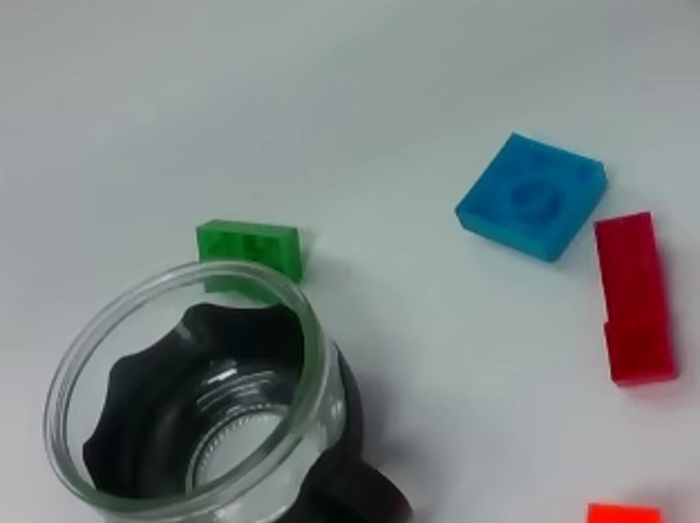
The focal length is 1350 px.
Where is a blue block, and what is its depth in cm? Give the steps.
Position in the image: (537, 191)
Edge pixels: (484, 174), (586, 218)
Size in the image = sqrt((586 - 484)^2 + (218 - 174)^2) = 111 px
Actual size: about 3.3 cm
Distance from the camera = focal length * actual size / size in the image = 1350 * 3.3 / 111 = 40.1 cm
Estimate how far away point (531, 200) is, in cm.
38.7
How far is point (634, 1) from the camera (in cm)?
43.2
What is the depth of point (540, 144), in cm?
39.7
